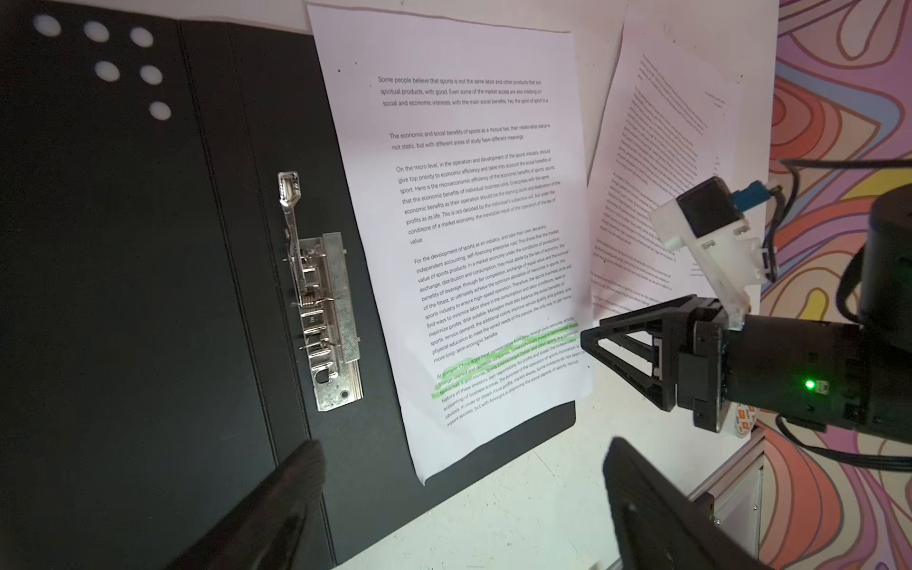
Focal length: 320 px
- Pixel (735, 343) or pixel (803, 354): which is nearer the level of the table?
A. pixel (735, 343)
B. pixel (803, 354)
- A
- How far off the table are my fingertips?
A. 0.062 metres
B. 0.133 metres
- B
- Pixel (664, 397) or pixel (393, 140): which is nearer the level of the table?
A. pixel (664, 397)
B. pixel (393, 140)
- B
